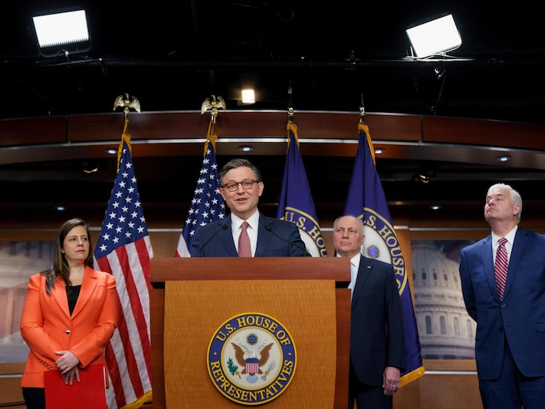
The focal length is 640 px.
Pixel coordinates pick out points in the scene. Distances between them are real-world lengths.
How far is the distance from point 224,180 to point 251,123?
2.24 metres

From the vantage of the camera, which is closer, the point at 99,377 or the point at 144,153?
the point at 99,377

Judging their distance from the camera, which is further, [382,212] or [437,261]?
[437,261]

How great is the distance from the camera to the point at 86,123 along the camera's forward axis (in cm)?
492

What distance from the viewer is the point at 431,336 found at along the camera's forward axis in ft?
19.6

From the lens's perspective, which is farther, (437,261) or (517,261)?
(437,261)

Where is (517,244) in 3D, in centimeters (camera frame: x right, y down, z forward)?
(132, 22, 348)

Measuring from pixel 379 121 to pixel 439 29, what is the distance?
31.3 inches

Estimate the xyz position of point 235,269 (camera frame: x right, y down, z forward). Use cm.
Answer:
(-11, 20, 200)

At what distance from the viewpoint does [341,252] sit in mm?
3683

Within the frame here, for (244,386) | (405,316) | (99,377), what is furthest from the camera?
(405,316)

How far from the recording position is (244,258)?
2.02 metres

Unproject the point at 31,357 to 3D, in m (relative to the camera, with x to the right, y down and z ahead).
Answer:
(-1.30, 0.83, 3.45)

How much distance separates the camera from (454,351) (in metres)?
5.93

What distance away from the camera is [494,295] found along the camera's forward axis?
3.45 m

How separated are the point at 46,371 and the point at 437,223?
13.3ft

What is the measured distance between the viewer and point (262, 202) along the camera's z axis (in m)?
6.05

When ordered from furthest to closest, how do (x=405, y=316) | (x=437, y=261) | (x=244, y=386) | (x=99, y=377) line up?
(x=437, y=261) > (x=405, y=316) > (x=99, y=377) > (x=244, y=386)

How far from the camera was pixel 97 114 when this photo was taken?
494 centimetres

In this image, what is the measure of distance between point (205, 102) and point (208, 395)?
3254mm

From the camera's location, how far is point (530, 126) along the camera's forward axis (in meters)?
4.95

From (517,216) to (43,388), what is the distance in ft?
8.96

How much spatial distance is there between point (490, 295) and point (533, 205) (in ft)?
9.41
